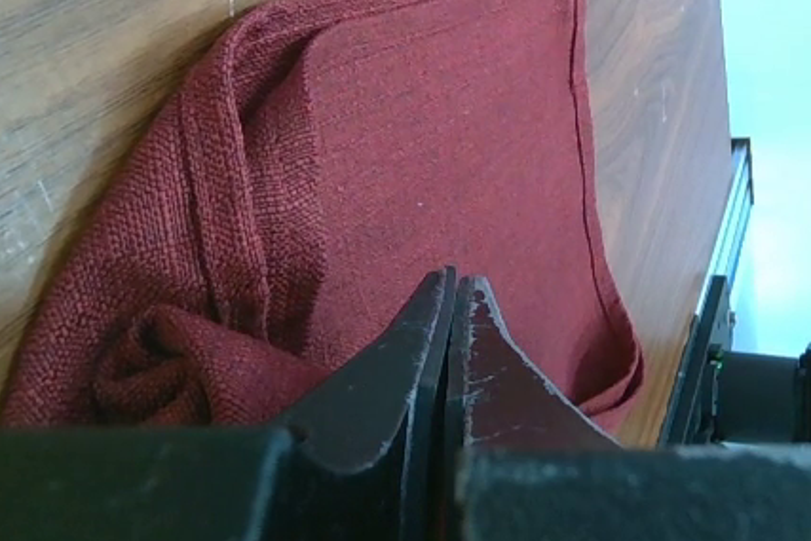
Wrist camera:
Relative to the gripper, the fabric at (377,133) is on the left.
Along where the gripper points, the separation between its tips and the fabric at (377,133) is 4.3cm.
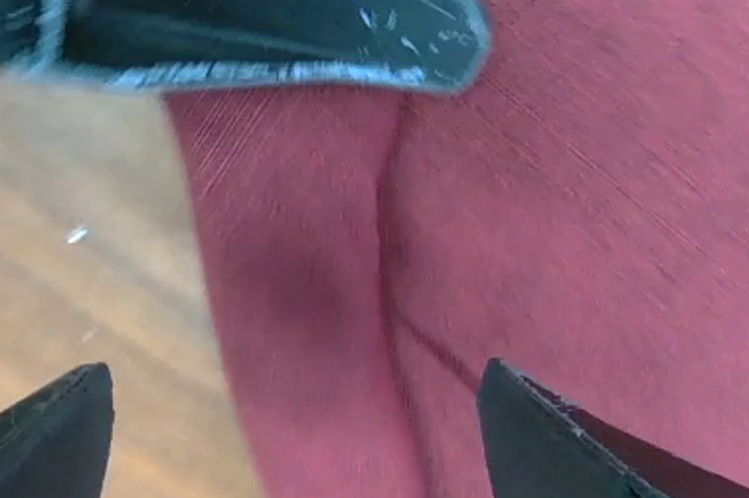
Relative to the gripper, the cloth at (661,214) is on the right.
Along where the gripper points, the separation between its tips and the cloth at (661,214) is 4.1cm.
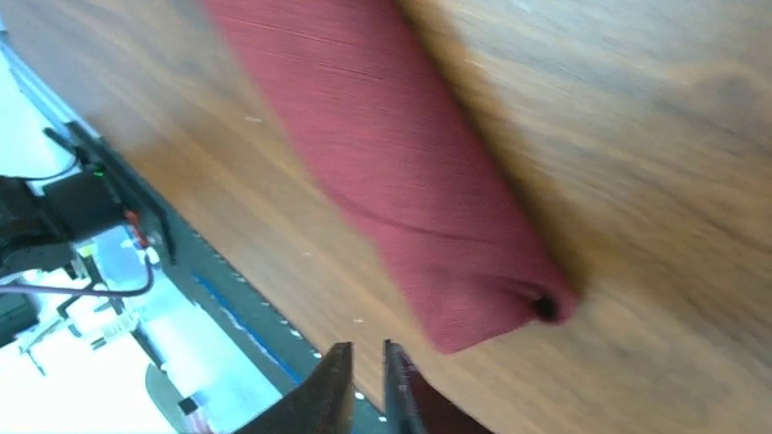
Relative to the gripper, the dark red cloth napkin at (325,43) is on the left.
Along where the gripper points, the separation between its tips and the dark red cloth napkin at (325,43) is 7.7cm.
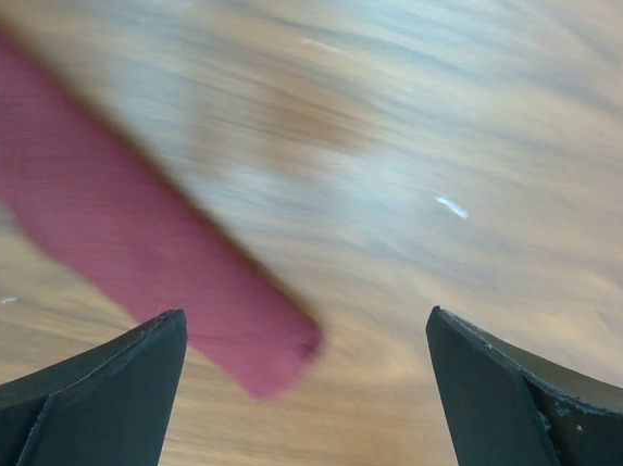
Relative to the gripper, the dark red cloth napkin at (87,200) is on the left.
Along where the gripper points, the separation between its tips and the dark red cloth napkin at (87,200) is 5.8cm.
